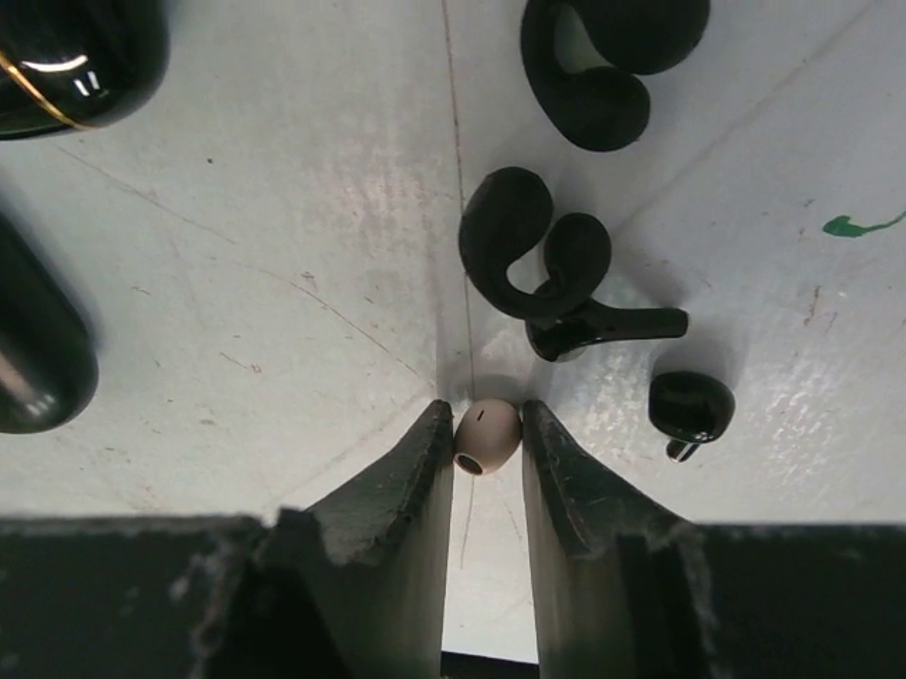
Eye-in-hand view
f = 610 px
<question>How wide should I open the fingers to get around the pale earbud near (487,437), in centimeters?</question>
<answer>1.5</answer>
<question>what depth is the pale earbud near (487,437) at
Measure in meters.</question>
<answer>0.140</answer>
